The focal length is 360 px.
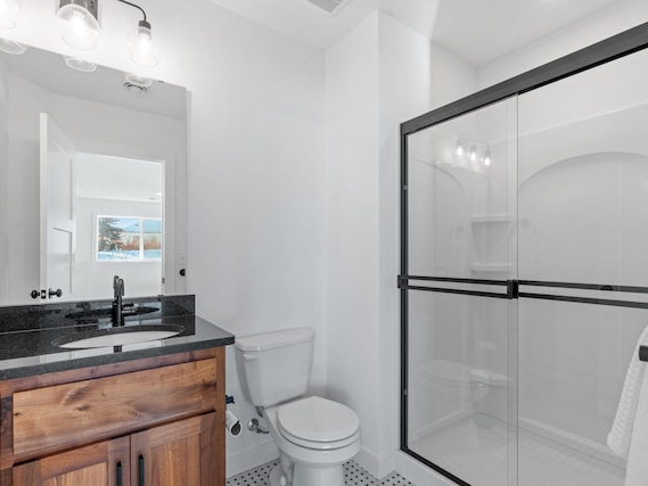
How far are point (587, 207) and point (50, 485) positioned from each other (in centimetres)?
201

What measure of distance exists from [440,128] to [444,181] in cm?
28

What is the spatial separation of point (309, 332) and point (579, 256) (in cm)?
130

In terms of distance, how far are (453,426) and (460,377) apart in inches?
9.8

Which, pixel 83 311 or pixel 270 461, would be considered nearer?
pixel 83 311

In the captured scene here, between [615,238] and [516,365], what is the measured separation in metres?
0.68

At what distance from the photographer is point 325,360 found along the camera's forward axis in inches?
89.9

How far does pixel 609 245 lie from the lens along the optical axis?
1384 millimetres

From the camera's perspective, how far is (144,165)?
5.61ft

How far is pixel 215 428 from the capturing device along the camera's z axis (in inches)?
49.9

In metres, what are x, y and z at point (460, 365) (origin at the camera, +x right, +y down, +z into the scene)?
(0.70, 0.63, 1.89)

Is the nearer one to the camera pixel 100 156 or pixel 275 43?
pixel 100 156

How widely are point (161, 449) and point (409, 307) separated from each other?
1365mm

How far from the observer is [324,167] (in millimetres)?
2314

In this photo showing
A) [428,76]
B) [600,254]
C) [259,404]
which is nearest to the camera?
[600,254]

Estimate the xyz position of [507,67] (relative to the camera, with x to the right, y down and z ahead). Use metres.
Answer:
(1.23, -1.18, 2.49)

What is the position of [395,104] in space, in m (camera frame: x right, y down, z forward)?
(0.41, -0.79, 2.07)

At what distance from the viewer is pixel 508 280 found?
1.65 m

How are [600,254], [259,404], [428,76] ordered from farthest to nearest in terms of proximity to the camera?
[428,76] > [259,404] > [600,254]

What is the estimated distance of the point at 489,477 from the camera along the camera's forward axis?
5.57 feet

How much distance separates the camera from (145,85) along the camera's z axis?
1662mm

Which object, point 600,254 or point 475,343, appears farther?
point 475,343

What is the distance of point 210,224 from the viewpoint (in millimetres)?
1849
